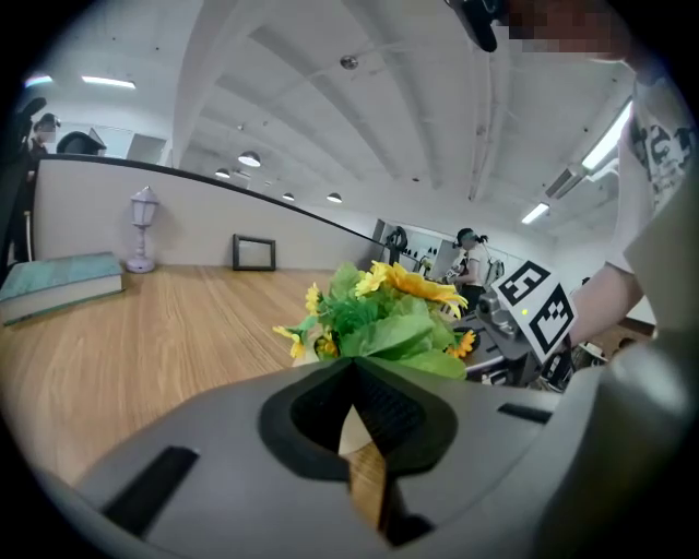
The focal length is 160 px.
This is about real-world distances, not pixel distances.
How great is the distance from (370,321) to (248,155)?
4.085 meters

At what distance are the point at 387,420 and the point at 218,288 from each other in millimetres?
397

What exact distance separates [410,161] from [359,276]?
4.759 meters

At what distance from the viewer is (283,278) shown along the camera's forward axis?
1.706ft

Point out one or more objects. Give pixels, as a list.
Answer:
- small lamp (140, 228)

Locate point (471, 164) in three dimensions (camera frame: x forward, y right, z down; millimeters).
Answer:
(2724, 2705, -2512)

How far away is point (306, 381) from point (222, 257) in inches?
21.01

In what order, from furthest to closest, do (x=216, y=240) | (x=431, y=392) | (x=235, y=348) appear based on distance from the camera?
(x=216, y=240)
(x=235, y=348)
(x=431, y=392)

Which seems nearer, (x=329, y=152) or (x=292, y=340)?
(x=292, y=340)

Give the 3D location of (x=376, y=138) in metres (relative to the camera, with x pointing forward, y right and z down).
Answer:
(3.059, 0.612, -3.168)

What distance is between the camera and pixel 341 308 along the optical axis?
138mm

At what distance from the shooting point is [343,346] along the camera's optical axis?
5.11 inches

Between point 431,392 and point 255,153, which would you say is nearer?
point 431,392

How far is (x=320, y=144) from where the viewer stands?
361.6 cm

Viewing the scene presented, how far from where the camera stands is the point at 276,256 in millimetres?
604

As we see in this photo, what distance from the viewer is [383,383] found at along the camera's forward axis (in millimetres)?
75

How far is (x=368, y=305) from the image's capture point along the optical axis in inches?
5.38

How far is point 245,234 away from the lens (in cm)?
47.4
